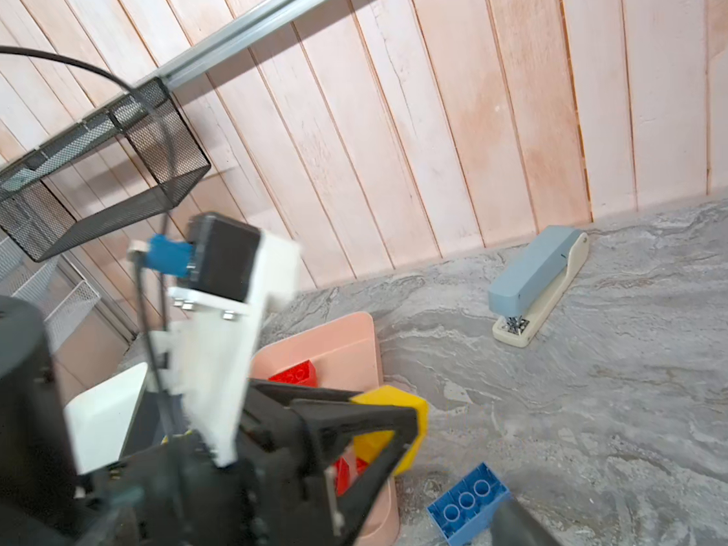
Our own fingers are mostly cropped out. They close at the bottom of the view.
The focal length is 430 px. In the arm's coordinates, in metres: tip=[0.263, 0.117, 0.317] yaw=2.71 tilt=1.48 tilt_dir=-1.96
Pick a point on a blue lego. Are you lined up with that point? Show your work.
Blue lego: at (461, 512)
Going straight down, the gripper lands: below the image
Gap right in the image ≈ -0.007 m
Gap up in the image ≈ 0.152 m
Image right, in the arm's axes = (cos(yaw), sin(yaw)) = (cos(2.71), sin(2.71)) = (-0.908, 0.418)
Image up, in the arm's axes = (-sin(yaw), cos(yaw)) = (-0.418, -0.908)
Move = gap right · image right + gap up · image up = -0.007 · (-0.908, 0.418) + 0.152 · (-0.418, -0.908) = (-0.057, -0.141) m
Goal = tip + move = (0.263, 0.117) + (-0.057, -0.141) = (0.206, -0.024) m
Length of the move = √((-0.057)² + (-0.141)²) = 0.152 m
Lined up (within 0.02 m)? 0.152 ≥ 0.02, so no
